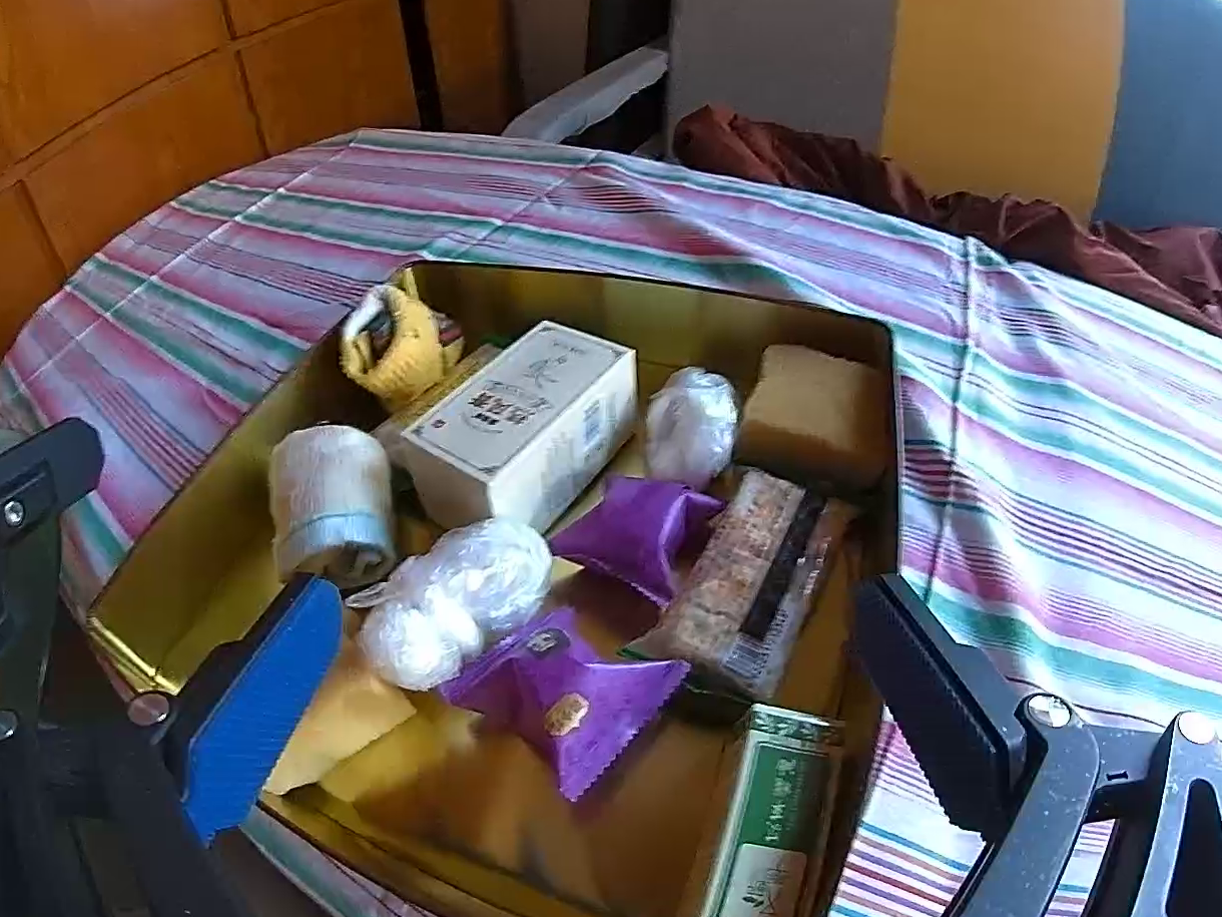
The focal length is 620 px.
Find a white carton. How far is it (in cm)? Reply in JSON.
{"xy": [520, 427], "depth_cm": 23.1}
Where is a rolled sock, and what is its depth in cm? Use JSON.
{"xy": [330, 502], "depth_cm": 21.8}
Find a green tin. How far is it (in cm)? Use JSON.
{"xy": [765, 828], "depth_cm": 12.9}
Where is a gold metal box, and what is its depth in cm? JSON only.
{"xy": [199, 527], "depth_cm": 22.8}
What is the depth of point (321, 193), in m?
0.566
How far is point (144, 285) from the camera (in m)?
0.479
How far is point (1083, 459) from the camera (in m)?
0.255
